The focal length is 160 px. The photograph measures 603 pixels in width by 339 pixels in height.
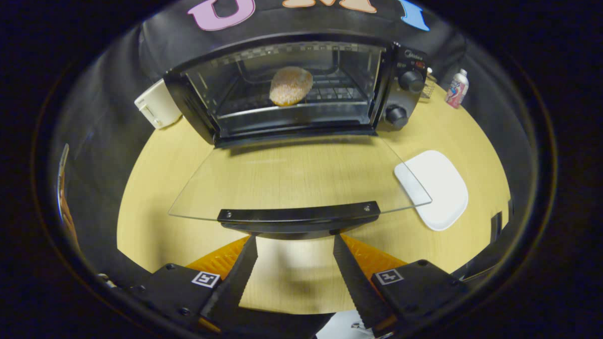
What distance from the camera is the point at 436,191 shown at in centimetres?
20.5

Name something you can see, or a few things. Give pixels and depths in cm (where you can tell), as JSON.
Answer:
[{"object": "toaster oven", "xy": [407, 95], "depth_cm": 16.9}, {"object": "door handle", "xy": [298, 214]}]

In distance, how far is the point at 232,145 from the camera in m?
0.24

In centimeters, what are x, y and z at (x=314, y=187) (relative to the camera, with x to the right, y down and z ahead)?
(1.9, 2.9, 22.7)

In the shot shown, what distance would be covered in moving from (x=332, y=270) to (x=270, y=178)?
0.17 meters

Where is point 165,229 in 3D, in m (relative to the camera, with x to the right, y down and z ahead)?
(-0.241, 0.119, 0.195)

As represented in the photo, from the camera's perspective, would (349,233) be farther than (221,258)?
Yes

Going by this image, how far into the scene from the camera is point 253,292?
14.5 centimetres

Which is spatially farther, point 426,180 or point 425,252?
point 426,180

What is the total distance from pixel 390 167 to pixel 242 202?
0.777ft

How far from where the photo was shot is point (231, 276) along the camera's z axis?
0.07 metres

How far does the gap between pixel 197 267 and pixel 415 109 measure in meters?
0.52

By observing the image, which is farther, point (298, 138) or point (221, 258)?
point (298, 138)

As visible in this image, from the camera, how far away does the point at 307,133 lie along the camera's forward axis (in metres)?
0.24

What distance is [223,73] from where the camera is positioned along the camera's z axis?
0.22 m

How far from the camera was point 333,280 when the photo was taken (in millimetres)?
157

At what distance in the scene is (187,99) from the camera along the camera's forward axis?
0.16m

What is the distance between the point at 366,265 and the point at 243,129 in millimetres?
253
